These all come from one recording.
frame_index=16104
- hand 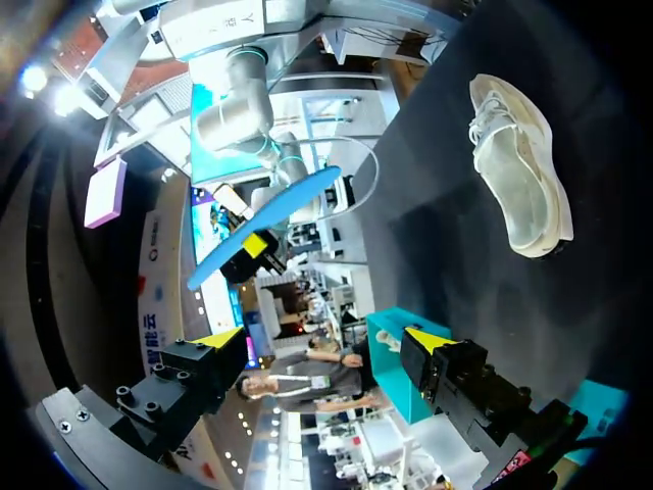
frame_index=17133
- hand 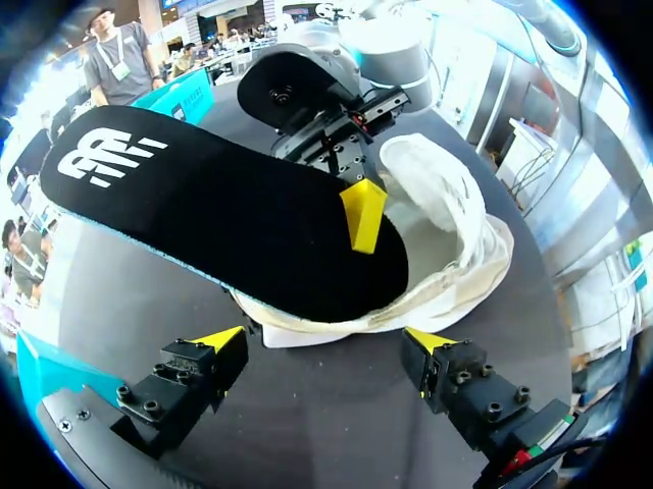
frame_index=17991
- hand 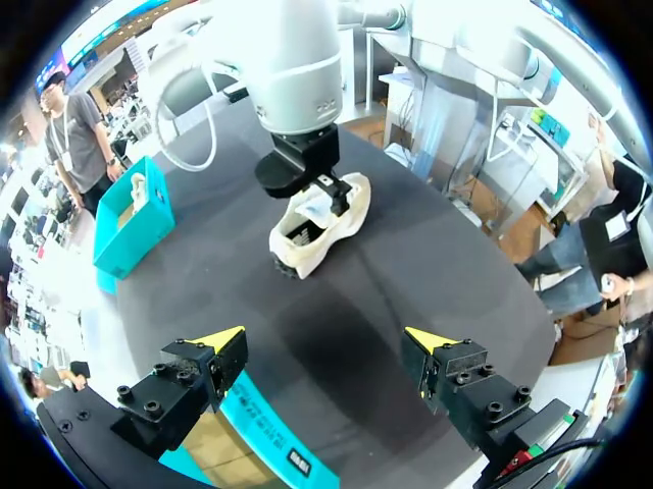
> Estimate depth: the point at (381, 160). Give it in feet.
1.9
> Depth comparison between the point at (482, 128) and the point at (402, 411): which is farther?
point at (482, 128)
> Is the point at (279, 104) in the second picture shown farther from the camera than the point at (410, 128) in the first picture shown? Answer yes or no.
no
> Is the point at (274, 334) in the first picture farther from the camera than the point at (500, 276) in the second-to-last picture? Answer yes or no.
yes
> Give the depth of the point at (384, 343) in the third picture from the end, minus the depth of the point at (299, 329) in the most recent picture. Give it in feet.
1.4
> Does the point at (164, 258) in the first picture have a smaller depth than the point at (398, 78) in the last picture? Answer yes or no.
no
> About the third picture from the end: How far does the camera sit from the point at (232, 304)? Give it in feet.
20.7
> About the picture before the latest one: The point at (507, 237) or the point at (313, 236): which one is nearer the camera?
point at (313, 236)
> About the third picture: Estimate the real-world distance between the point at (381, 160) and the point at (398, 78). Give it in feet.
3.0
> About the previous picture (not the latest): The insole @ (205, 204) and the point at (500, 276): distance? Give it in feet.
0.8
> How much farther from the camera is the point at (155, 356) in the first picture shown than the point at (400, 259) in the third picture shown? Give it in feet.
11.5
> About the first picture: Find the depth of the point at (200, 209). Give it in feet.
19.6
